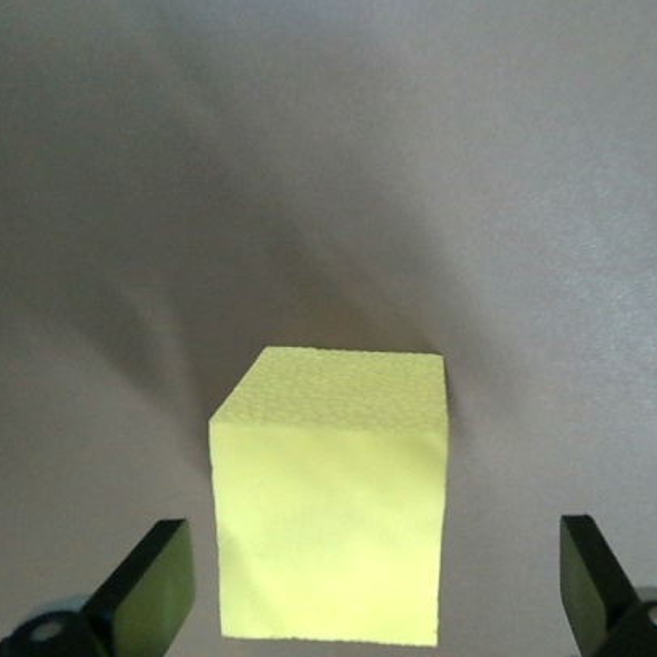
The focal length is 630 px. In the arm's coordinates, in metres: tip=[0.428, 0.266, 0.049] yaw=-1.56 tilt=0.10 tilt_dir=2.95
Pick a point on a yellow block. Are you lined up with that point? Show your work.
Yellow block: at (330, 436)
Going straight down, the gripper lands at: (377, 525)
Error right in the picture ≈ -0.011 m
Error up in the picture ≈ 0.027 m
Picture right, in the arm's axes = (cos(yaw), sin(yaw)) = (cos(-1.56), sin(-1.56)) = (0.011, -1.000)
Picture up, in the arm's axes = (-sin(yaw), cos(yaw)) = (1.000, 0.011)
Move = error right · picture right + error up · picture up = -0.011 · (0.011, -1.000) + 0.027 · (1.000, 0.011) = (0.027, 0.011) m
New position = tip + move = (0.428, 0.266) + (0.027, 0.011) = (0.455, 0.277) m
Distance to move = √(0.027² + 0.011²) = 0.029 m
Lined up (within 0.02 m)? 0.029 ≥ 0.02, so no
